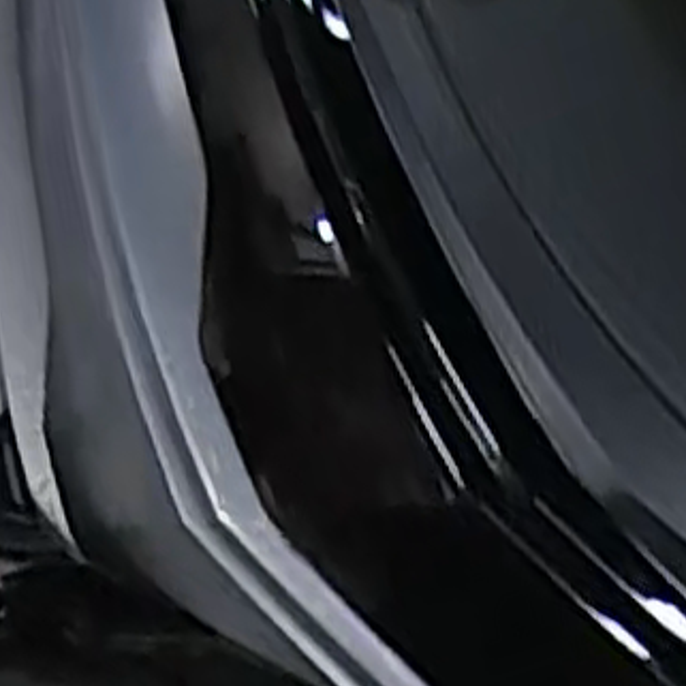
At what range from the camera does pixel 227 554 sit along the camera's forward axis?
0.429 meters

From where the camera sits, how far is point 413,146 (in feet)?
1.648

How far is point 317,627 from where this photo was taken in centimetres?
41.3

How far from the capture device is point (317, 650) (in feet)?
1.361

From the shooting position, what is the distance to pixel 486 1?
1.516 ft

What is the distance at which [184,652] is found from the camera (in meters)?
0.451

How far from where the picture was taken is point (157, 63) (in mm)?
954

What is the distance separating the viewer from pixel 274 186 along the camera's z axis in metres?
1.191

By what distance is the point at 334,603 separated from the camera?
16.26 inches
